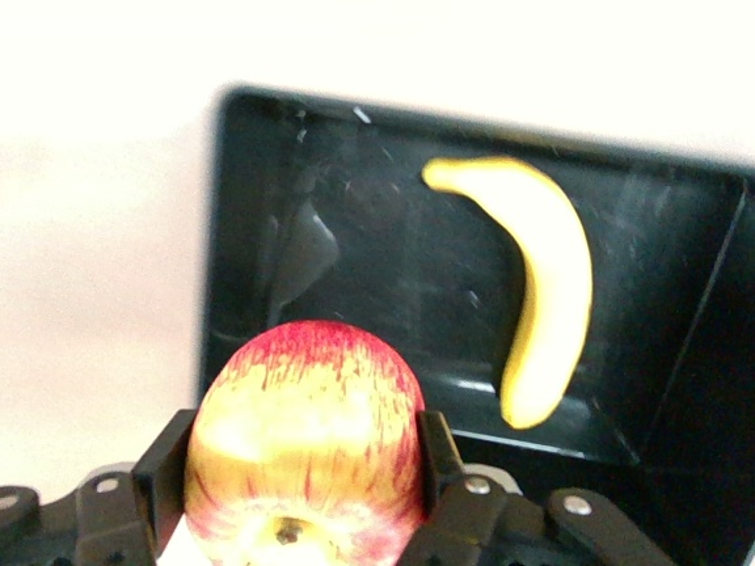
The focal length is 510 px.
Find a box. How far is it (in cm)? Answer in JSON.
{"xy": [309, 266], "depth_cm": 35.7}
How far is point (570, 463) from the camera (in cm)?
37.3
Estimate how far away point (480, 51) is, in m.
0.305
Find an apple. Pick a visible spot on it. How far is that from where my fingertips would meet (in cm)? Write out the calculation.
Where the fingertips would meet: pixel (307, 449), depth ~ 16.4 cm
Apple: pixel (304, 435), depth ~ 11.7 cm
Ahead = object depth - fingertip depth = 11.7 - 16.4 = -4.7 cm
Right of the fingertips ~ 0.2 cm
Down from the fingertips ~ -2.1 cm
Straight-line distance = sqrt(ahead**2 + right**2 + down**2) = sqrt((-4.7)**2 + 0.2**2 + (-2.1)**2) = 5.2 cm
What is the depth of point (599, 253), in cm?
33.2
